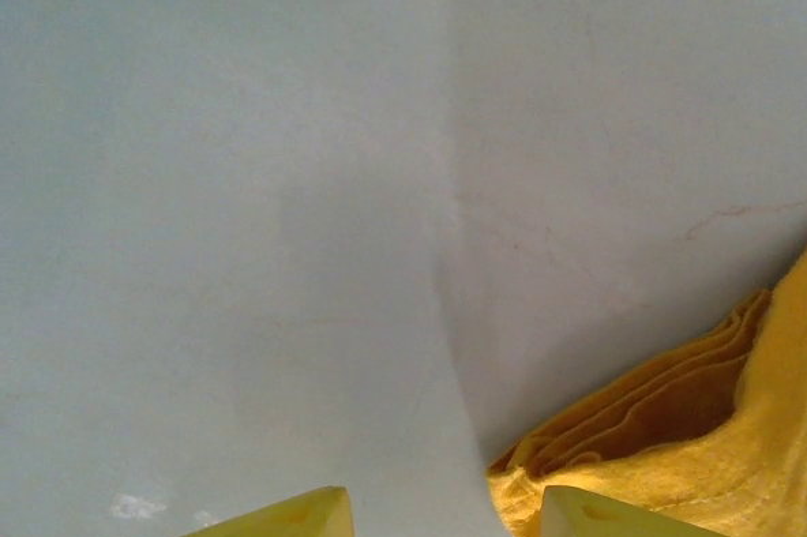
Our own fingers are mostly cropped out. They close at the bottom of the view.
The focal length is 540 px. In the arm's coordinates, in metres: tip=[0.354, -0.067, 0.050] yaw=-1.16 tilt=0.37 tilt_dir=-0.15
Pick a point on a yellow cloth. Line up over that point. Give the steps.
Yellow cloth: at (768, 466)
Going straight down, the gripper lands at: (417, 445)
Error right in the image ≈ 0.076 m
Error up in the image ≈ -0.003 m
Image right, in the arm's axes = (cos(yaw), sin(yaw)) = (cos(-1.16), sin(-1.16)) = (0.399, -0.917)
Image up, in the arm's axes = (-sin(yaw), cos(yaw)) = (0.917, 0.399)
Move = error right * image right + error up * image up = 0.076 * (0.399, -0.917) + (-0.003) * (0.917, 0.399) = (0.028, -0.071) m
Target = tip + move = (0.354, -0.067) + (0.028, -0.071) = (0.382, -0.138) m
Length of the move = sqrt(0.028^2 + (-0.071)^2) = 0.076 m
Lined up before the move (within 0.02 m)? 0.076 >= 0.02, so no
